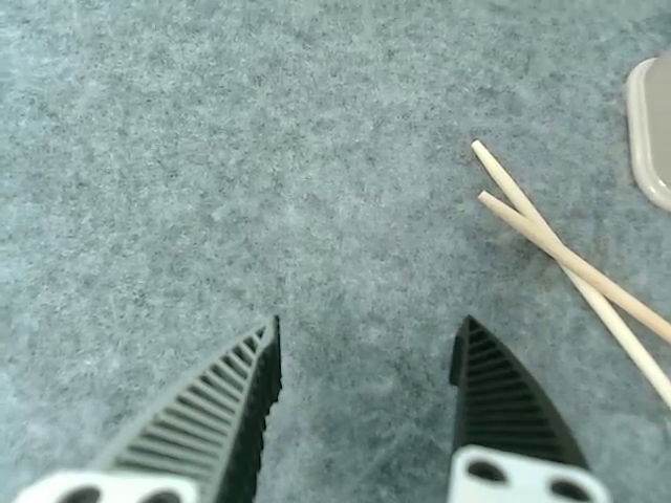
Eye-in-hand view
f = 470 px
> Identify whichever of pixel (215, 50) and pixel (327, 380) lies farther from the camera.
pixel (215, 50)
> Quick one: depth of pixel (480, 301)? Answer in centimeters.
roughly 15.7 cm
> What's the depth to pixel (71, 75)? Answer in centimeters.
roughly 17.2 cm
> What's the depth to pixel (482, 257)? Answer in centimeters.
roughly 15.9 cm
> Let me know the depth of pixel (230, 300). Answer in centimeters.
roughly 15.6 cm
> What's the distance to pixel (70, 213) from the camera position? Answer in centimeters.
roughly 16.1 cm
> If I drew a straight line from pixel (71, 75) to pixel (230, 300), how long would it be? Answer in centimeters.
roughly 10.2 cm
